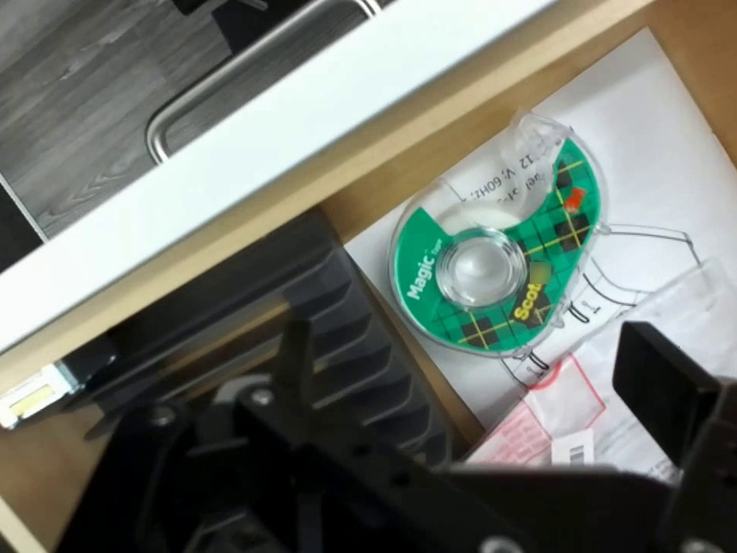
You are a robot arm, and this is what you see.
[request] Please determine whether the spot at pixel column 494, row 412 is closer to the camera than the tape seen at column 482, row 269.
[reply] no
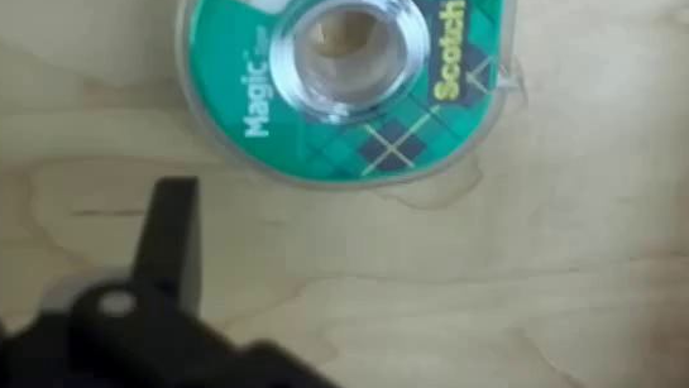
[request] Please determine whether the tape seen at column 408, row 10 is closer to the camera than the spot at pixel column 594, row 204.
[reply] yes
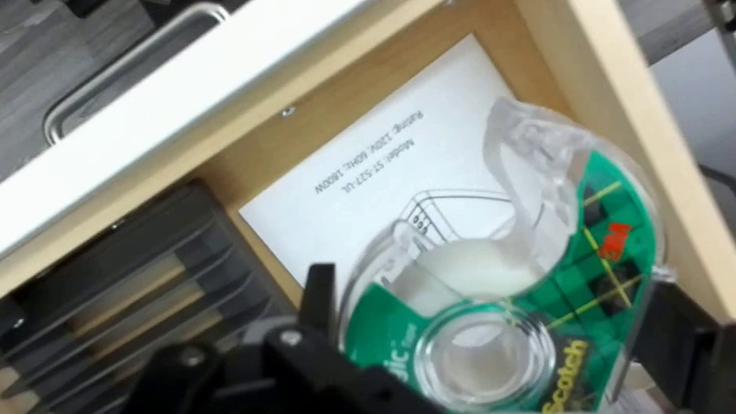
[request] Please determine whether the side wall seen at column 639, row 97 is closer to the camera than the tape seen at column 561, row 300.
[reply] no
